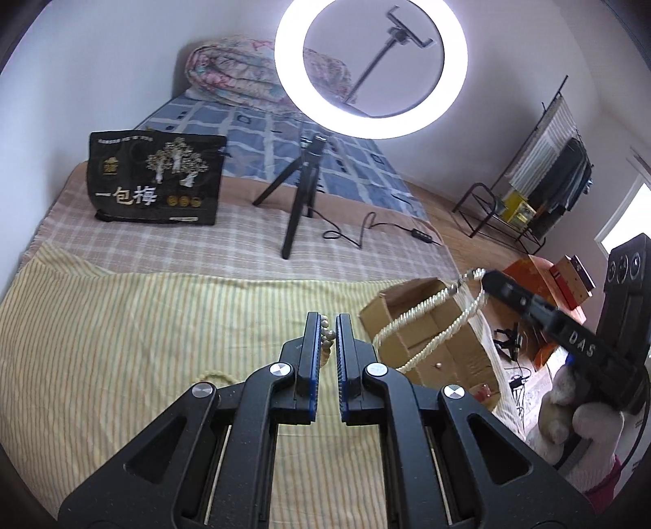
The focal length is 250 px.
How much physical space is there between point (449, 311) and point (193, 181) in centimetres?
48.0

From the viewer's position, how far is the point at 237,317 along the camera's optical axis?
30.3 centimetres

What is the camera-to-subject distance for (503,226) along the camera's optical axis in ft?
7.368

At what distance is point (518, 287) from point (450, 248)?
1454mm

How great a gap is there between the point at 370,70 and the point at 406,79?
1422mm

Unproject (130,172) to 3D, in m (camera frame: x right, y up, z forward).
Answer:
(-0.289, 0.125, 0.270)

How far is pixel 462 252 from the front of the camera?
1.487m

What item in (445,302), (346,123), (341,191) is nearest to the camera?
(346,123)

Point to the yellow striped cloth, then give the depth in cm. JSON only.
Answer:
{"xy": [143, 326], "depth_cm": 23.4}

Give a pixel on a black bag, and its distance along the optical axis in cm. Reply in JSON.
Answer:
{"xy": [157, 183], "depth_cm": 30.1}

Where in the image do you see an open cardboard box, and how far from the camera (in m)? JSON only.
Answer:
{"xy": [443, 349], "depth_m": 0.398}

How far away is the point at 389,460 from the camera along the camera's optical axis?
46 millimetres

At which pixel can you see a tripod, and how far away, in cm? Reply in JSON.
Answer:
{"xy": [301, 195], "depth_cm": 38.5}

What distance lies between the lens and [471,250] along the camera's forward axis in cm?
158.3

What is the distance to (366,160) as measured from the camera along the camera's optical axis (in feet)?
3.106

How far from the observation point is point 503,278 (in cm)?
14.9

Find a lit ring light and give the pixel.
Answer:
[370,65]

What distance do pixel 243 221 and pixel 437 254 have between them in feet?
1.594

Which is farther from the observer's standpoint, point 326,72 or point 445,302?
point 326,72

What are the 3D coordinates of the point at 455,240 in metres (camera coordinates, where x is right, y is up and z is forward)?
(0.892, 0.115, 1.570)

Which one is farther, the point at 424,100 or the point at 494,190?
the point at 494,190

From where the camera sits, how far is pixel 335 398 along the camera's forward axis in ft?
0.922

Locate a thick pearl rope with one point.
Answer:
[423, 309]
